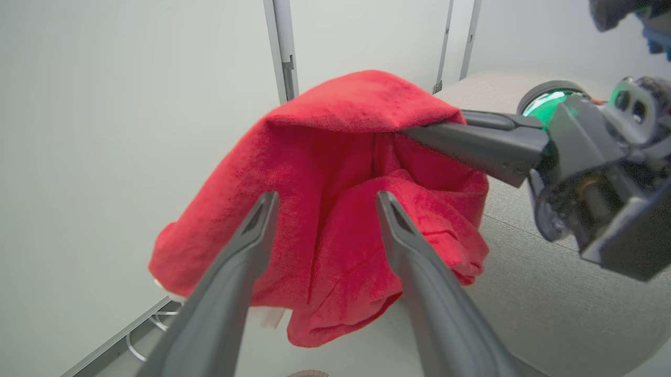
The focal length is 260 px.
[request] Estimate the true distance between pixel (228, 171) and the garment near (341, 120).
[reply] Close to 4.9cm.
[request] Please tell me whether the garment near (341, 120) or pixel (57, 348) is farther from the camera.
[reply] Pixel (57, 348) is the more distant one.
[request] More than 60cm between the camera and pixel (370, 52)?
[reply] yes
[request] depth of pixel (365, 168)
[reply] I'd say 14.8cm.
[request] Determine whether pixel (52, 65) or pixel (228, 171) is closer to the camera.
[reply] Pixel (228, 171) is closer to the camera.
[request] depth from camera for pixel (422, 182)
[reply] Roughly 14.4cm.
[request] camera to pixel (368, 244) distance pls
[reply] I'd say 14.1cm.
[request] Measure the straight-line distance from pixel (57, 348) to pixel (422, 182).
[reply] Best guess: 68.9cm.
